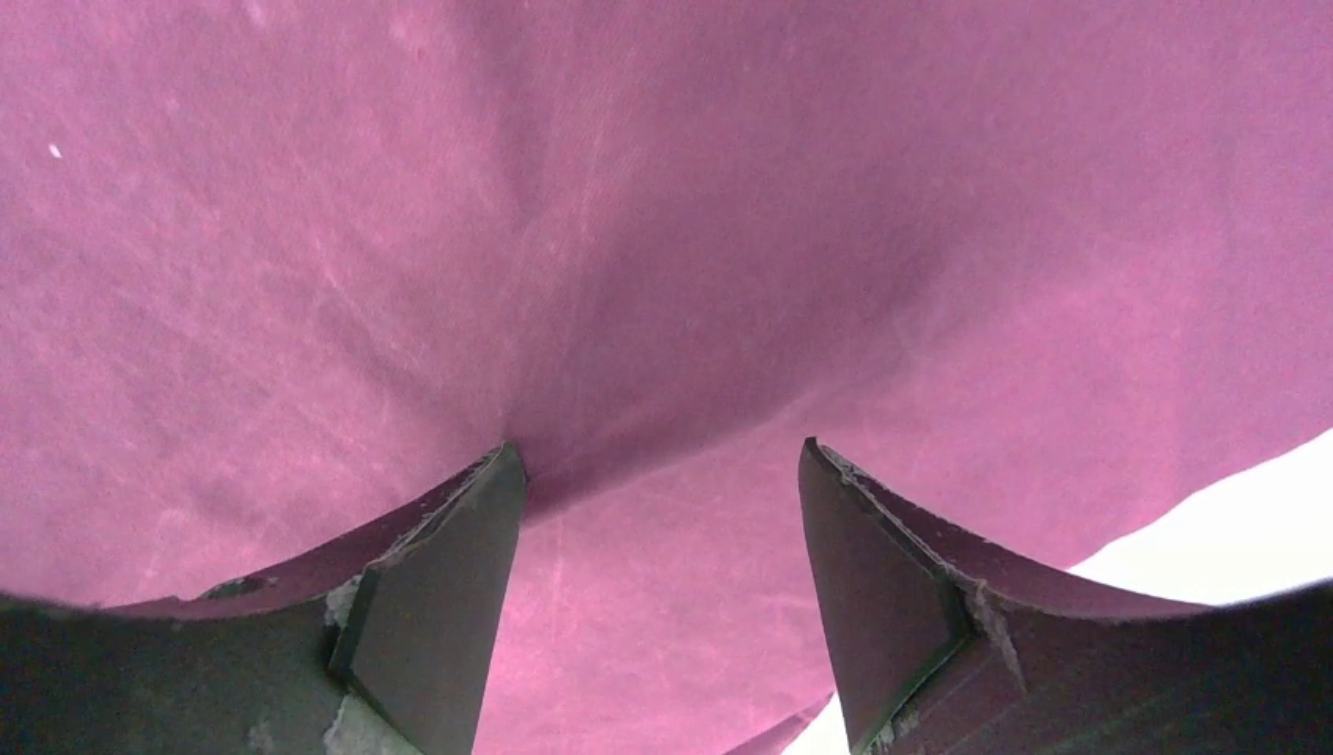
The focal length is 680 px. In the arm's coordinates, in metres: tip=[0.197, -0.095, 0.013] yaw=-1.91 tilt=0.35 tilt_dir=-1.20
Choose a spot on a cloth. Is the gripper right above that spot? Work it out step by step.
Cloth: at (660, 236)
Where the gripper would land: (647, 434)
Gap right in the image ≈ 0.004 m
Gap up in the image ≈ 0.049 m
Image right, in the arm's axes = (cos(yaw), sin(yaw)) = (cos(-1.91), sin(-1.91)) = (-0.333, -0.943)
Image up, in the arm's axes = (-sin(yaw), cos(yaw)) = (0.943, -0.333)
Move = gap right × image right + gap up × image up = 0.004 × (-0.333, -0.943) + 0.049 × (0.943, -0.333) = (0.045, -0.020) m
Goal = tip + move = (0.197, -0.095) + (0.045, -0.020) = (0.242, -0.115) m
Length of the move = √(0.045² + (-0.020)²) = 0.049 m
Lined up (within 0.02 m)? 0.049 ≥ 0.02, so no
